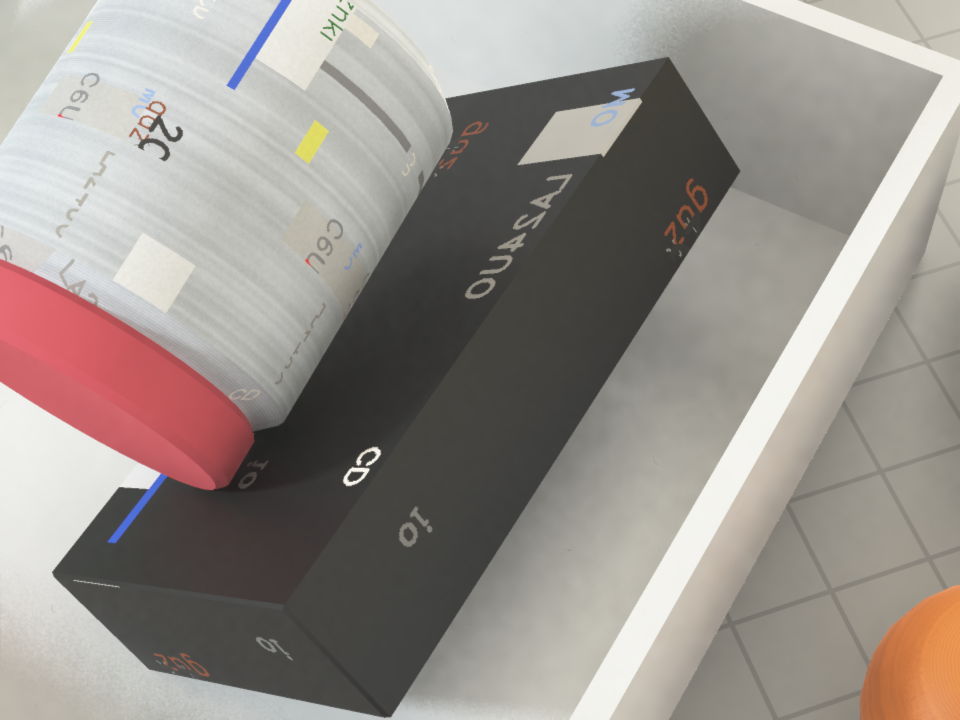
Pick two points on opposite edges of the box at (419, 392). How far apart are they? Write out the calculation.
Physical size ≈ 18.4 cm
Endpoints: (194, 678), (675, 69)
Apparent size = sqrt((675 - 194)^2 + (678 - 69)^2) = 776 px
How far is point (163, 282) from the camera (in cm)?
35.2
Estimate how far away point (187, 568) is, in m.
0.38
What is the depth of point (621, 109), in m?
0.42
